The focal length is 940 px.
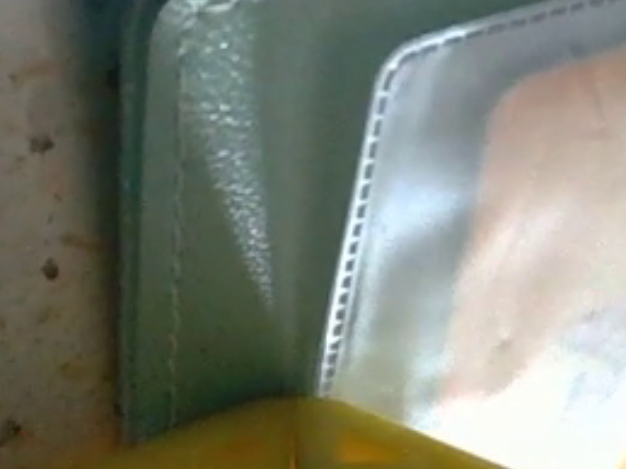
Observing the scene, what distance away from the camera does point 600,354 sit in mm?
122

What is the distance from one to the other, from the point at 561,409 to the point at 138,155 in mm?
78

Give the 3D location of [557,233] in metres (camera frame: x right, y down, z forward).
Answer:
(0.026, 0.000, 0.102)

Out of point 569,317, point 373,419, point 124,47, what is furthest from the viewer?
point 569,317

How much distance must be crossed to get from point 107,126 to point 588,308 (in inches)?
2.65

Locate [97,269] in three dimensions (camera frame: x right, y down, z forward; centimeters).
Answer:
(-1.7, 0.3, 7.5)

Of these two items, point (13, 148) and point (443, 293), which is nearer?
point (13, 148)

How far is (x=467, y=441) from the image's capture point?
116mm

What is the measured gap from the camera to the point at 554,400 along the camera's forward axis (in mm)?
122

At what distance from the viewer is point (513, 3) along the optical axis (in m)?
0.081

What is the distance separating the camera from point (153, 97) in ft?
0.213

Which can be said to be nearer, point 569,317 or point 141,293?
point 141,293

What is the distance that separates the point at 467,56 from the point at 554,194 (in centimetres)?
2.4

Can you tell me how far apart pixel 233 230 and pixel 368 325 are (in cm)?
2.1

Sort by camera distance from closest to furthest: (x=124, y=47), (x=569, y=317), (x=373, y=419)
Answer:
1. (x=124, y=47)
2. (x=373, y=419)
3. (x=569, y=317)

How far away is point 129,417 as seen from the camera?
83 mm

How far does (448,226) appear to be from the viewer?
3.59 inches

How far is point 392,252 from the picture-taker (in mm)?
88

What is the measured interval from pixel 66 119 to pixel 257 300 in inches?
0.97

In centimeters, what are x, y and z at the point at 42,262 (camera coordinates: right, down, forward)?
(-2.0, 0.2, 7.1)

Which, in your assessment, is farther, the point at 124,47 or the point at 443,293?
the point at 443,293

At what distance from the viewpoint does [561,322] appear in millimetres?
112
